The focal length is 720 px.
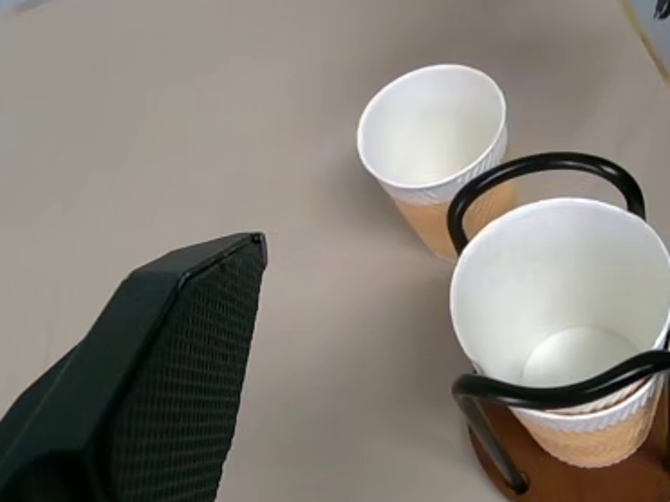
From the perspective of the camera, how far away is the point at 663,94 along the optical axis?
385mm

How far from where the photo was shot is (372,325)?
0.376m

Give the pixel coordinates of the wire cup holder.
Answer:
(609,501)

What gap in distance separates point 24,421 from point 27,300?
443 mm

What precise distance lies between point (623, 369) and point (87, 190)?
1.349 feet

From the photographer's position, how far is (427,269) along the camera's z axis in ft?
1.251

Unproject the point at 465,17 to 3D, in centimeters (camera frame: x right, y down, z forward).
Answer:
(8.9, -16.1, 47.2)

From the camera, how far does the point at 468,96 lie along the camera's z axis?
0.342 metres

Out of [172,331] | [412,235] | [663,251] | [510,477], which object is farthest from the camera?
[412,235]

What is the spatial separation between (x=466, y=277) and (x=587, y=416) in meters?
0.063

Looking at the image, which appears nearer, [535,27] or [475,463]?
[475,463]

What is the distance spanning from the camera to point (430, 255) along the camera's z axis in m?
0.385

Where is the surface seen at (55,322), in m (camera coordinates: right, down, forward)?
(-0.169, 0.043, 0.459)

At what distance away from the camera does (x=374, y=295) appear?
0.385 metres

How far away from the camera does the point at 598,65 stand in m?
0.412

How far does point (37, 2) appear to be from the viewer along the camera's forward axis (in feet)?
2.327

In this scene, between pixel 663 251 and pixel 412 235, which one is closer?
pixel 663 251

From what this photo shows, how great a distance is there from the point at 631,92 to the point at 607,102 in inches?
0.58
